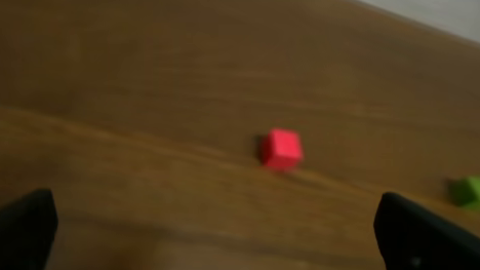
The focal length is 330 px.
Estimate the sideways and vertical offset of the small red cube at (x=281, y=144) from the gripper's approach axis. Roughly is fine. The sideways and vertical offset from the gripper's axis to the small red cube at (x=281, y=144) is 6 cm right and 10 cm down.
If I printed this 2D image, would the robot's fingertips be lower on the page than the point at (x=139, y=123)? Yes.
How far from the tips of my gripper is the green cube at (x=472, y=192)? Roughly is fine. About 37 cm from the green cube at (x=472, y=192).
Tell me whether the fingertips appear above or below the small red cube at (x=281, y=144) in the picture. In the picture, the fingertips are below the small red cube at (x=281, y=144).
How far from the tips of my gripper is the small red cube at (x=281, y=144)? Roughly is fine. About 21 cm from the small red cube at (x=281, y=144).
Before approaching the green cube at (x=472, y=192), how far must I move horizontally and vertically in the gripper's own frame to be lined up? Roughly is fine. The sideways and vertical offset from the gripper's axis to the green cube at (x=472, y=192) is 27 cm right and 17 cm down.
